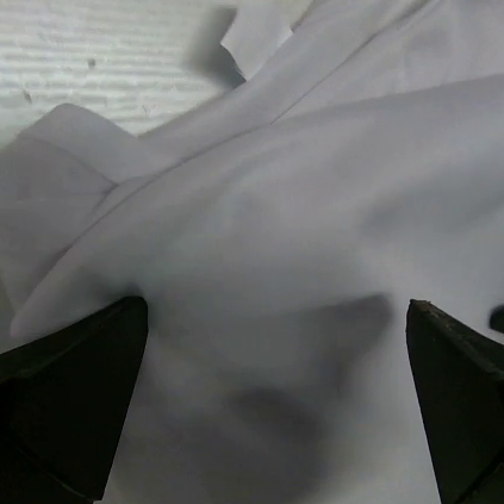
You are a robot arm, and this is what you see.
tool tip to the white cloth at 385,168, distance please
66 millimeters
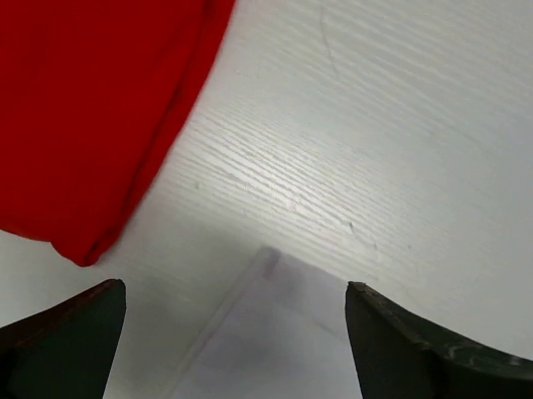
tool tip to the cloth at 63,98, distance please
136 millimeters
